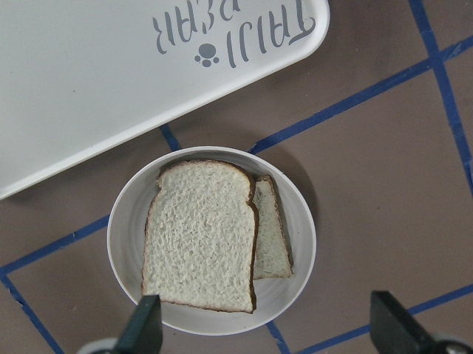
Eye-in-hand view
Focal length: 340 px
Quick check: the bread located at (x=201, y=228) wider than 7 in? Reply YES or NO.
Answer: NO
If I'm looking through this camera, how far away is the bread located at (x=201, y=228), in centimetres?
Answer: 31
